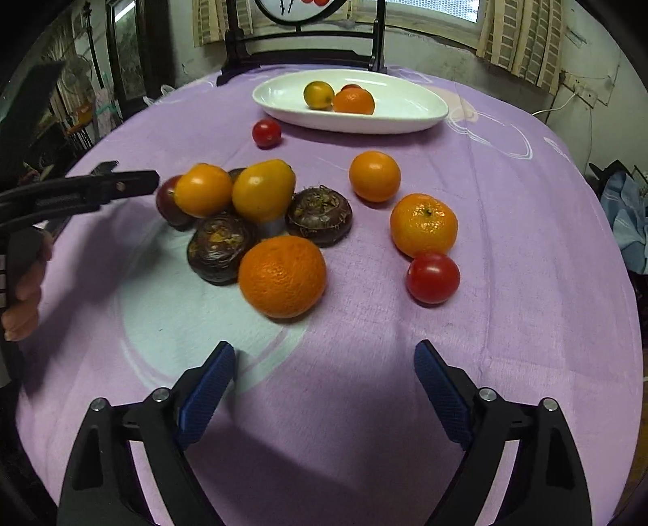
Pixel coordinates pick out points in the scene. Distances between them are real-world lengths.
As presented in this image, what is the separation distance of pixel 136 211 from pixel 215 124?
16.5 centimetres

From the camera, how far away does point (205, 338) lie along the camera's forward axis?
0.403ft

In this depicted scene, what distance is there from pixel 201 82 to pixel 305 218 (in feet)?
1.915

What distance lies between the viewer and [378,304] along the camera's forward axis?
134mm

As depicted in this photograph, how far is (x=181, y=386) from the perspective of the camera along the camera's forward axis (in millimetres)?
73

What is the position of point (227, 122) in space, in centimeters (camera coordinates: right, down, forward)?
(-13.0, -20.3, 26.4)

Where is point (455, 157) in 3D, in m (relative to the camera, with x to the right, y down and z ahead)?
(0.139, -0.127, 0.218)

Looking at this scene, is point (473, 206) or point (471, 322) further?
point (473, 206)

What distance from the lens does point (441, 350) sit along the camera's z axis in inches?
4.69

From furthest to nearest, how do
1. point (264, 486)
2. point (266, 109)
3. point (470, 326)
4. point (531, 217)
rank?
point (266, 109)
point (531, 217)
point (470, 326)
point (264, 486)

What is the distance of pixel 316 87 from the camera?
23.5 cm

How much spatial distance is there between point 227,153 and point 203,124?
12.0 centimetres

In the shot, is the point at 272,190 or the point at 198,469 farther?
the point at 272,190

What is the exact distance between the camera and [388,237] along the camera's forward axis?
15.9cm

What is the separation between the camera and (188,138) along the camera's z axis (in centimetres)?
24.9

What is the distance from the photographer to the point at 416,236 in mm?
134

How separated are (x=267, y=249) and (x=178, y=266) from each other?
3.09 inches

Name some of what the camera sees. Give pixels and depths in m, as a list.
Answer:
- white plate (405, 109): 0.272 m
- red tomato (266, 132): 0.205 m
